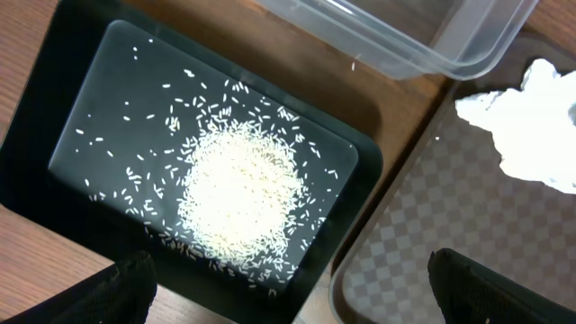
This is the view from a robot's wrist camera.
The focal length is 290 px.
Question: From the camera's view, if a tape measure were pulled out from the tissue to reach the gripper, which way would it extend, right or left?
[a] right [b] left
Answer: b

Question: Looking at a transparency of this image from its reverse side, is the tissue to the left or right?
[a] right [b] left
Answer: b

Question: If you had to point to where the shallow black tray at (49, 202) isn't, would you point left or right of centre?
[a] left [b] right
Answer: b

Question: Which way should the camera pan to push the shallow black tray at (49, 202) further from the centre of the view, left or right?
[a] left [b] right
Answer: b

